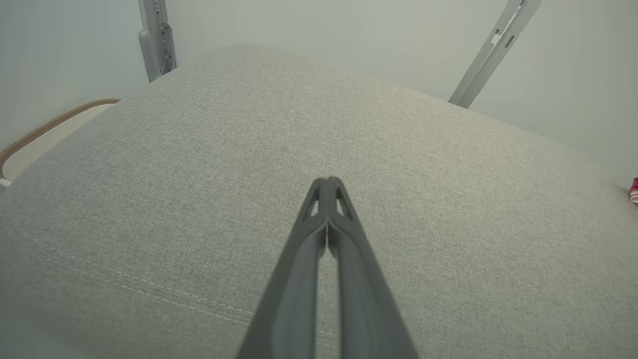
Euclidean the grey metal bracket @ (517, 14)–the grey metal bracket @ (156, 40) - 1063 millimeters.
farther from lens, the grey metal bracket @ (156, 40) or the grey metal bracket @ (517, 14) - The grey metal bracket @ (156, 40).
